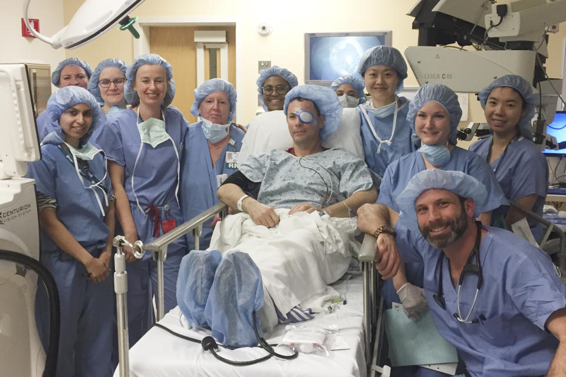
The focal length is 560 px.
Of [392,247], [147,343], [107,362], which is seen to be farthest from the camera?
[107,362]

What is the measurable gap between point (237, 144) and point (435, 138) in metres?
1.13

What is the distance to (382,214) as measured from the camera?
219 cm

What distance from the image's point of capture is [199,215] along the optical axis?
2311 mm

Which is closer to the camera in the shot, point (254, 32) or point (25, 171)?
point (25, 171)

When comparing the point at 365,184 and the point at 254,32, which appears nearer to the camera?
the point at 365,184

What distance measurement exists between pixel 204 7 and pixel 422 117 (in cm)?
353

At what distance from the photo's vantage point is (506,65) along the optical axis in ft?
7.89

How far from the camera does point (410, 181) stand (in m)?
1.85

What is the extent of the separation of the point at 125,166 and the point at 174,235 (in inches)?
33.6

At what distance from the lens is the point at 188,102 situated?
552 centimetres

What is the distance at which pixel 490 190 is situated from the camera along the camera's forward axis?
214cm

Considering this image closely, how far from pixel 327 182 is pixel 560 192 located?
6.91 ft

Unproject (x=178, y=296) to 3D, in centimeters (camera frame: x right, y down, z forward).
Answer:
(-33, 35, 181)

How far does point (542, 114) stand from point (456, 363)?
1.55 metres

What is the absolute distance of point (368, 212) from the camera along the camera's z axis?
2160mm

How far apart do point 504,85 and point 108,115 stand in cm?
197

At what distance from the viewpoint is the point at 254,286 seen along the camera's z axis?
171 centimetres

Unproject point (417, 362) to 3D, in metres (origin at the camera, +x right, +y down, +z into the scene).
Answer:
(0.49, 0.63, 2.05)

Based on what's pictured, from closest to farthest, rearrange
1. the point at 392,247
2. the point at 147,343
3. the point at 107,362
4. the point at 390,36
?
1. the point at 147,343
2. the point at 392,247
3. the point at 107,362
4. the point at 390,36

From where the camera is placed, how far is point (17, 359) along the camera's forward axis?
2.10 meters

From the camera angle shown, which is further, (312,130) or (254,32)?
(254,32)

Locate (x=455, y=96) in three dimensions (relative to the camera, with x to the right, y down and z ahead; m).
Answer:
(0.69, -0.37, 2.26)
